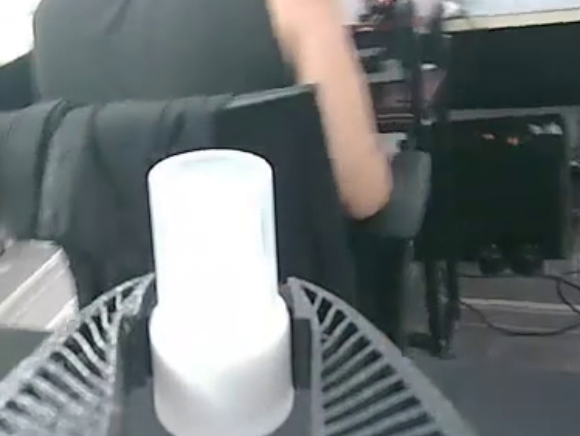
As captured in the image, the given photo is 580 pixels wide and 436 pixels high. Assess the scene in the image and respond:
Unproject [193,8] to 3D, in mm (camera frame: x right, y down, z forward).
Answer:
(-108, -234, 771)

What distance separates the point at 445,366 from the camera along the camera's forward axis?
55.3 cm

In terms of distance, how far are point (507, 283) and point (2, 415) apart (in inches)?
70.55

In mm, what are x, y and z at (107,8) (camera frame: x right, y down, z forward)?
(-217, -249, 818)

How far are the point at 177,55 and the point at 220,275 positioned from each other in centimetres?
70.7

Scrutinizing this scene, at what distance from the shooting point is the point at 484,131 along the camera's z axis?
174.0 centimetres

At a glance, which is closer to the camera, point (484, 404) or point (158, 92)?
point (484, 404)

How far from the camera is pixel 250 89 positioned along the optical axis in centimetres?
79.7

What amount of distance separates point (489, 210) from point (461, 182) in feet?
0.341

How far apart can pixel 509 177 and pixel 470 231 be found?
0.185 m

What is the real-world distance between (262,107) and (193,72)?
0.388 feet

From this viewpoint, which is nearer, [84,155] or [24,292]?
[84,155]

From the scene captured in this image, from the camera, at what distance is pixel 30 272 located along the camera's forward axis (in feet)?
7.257

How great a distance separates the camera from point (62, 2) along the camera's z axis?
2.790ft

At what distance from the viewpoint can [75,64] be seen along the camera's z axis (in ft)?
2.788

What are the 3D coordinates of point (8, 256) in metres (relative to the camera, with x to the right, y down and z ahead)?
(-0.934, 0.129, 2.315)

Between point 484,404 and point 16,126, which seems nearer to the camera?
point 484,404

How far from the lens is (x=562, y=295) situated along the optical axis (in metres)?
1.712

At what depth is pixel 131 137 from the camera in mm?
738

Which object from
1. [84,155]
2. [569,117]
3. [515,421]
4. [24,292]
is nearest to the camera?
[515,421]

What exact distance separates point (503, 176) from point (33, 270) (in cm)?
143.8

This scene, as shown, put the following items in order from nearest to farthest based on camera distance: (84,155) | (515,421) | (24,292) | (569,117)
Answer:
(515,421), (84,155), (569,117), (24,292)

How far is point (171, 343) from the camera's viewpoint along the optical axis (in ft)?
0.400
